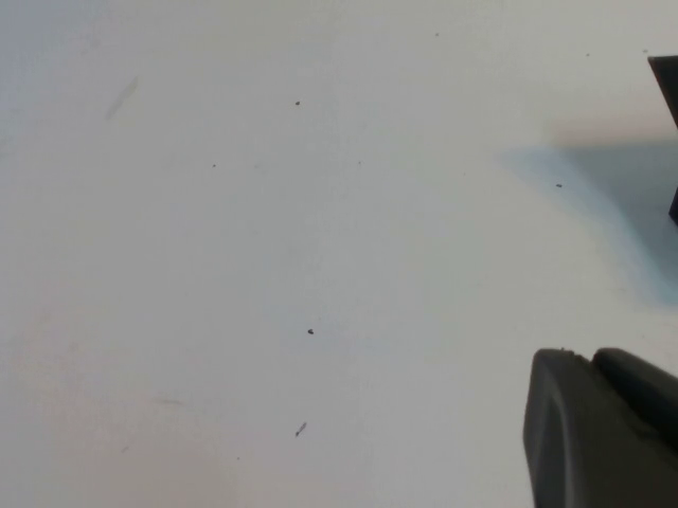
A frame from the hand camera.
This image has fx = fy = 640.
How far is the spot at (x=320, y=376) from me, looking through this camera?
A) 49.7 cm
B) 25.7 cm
B)
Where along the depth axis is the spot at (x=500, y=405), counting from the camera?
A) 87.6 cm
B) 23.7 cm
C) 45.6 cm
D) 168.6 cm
B)
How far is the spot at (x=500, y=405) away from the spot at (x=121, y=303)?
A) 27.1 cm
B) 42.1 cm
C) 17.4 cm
C)
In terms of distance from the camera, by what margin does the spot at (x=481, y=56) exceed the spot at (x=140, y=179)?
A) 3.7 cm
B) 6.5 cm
B)
